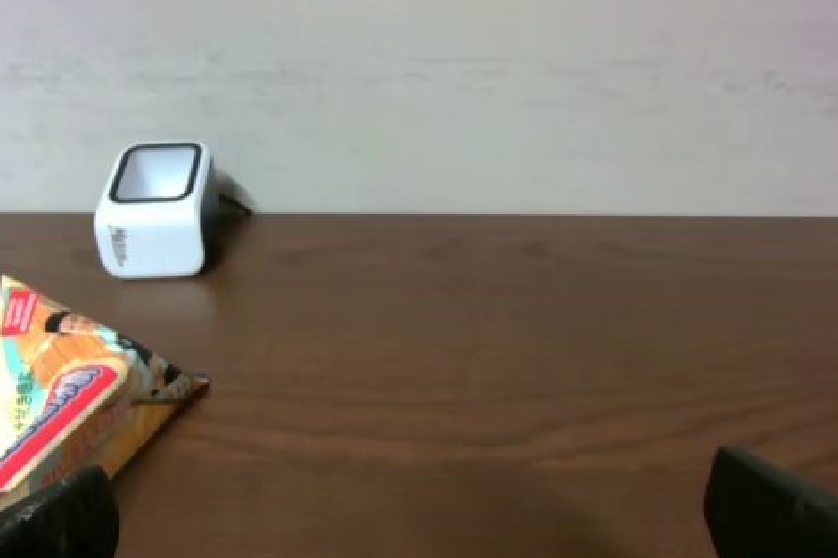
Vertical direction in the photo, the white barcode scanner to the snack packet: down.
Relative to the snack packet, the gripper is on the right.
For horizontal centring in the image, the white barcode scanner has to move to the right.
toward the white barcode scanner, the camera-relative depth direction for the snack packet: farther
